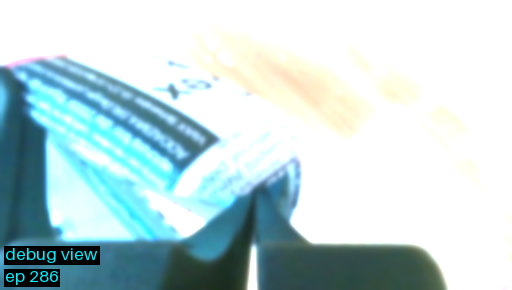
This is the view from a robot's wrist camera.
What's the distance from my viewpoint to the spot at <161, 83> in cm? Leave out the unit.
9.8
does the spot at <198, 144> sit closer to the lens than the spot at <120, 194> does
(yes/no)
yes
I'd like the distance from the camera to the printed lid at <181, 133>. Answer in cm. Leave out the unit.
8.2
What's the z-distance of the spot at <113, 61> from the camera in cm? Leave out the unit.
10.6
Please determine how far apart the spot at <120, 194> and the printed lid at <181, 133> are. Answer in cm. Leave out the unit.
33.2
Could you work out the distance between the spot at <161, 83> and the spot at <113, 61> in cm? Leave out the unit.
2.2
